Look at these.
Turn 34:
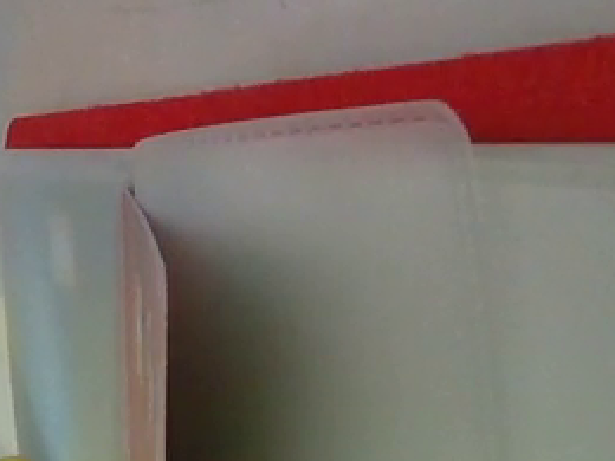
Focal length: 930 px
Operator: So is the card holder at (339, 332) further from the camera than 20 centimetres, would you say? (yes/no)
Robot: no
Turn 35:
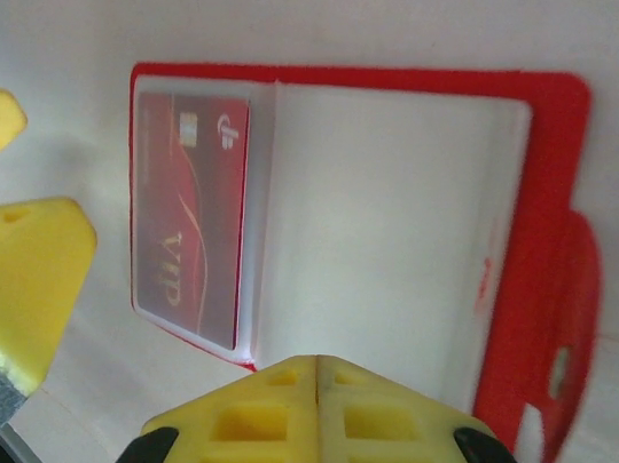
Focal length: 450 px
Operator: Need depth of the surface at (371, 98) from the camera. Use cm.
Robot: 12.5
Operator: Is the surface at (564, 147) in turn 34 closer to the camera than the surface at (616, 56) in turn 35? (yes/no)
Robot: yes
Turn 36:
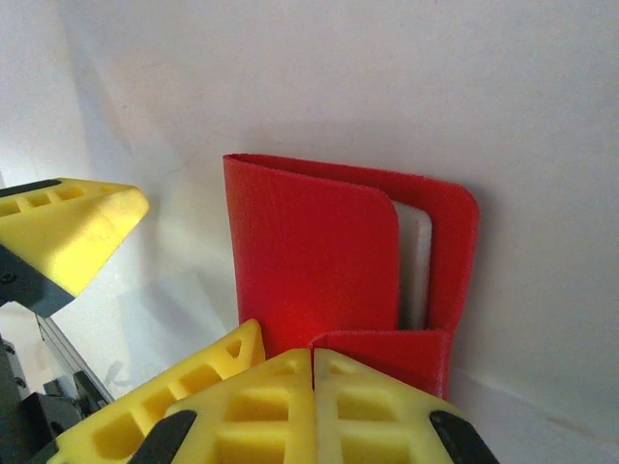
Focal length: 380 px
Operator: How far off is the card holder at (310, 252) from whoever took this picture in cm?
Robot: 10.0
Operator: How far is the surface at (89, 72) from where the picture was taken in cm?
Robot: 21.0
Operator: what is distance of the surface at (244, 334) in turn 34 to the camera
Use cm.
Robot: 9.7
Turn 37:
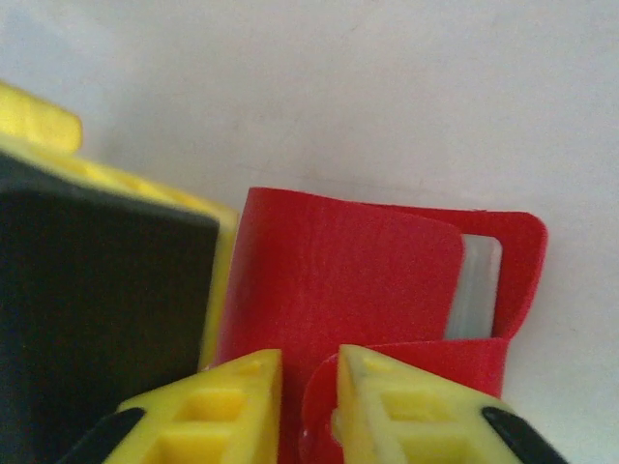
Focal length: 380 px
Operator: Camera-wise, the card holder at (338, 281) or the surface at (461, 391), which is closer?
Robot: surface at (461, 391)
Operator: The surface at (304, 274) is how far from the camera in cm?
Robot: 10.6
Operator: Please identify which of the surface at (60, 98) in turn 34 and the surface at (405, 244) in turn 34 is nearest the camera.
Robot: surface at (405, 244) in turn 34
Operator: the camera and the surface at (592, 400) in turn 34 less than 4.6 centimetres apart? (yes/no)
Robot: no
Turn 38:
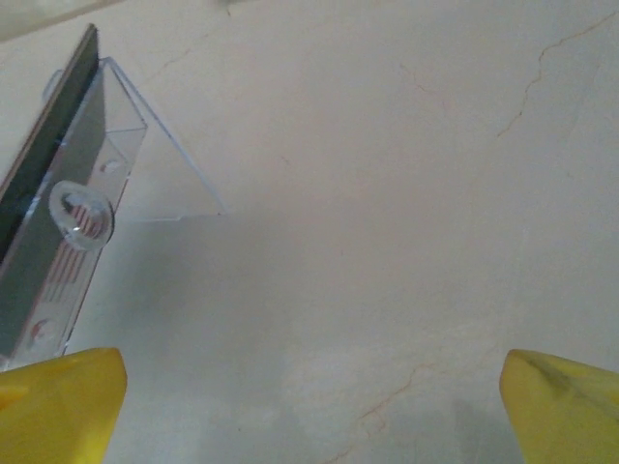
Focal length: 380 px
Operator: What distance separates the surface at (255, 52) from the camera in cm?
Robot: 26.5
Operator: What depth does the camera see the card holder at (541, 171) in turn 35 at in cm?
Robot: 10.3
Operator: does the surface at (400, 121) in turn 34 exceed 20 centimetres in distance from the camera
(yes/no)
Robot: no
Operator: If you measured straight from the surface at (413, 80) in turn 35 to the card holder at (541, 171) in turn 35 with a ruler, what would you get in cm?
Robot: 4.0
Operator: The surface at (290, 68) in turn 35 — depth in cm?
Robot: 13.8
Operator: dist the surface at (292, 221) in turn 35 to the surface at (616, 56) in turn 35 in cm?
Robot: 9.2
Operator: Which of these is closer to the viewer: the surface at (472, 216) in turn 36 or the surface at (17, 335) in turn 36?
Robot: surface at (472, 216) in turn 36
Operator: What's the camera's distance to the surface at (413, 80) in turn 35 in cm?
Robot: 11.7
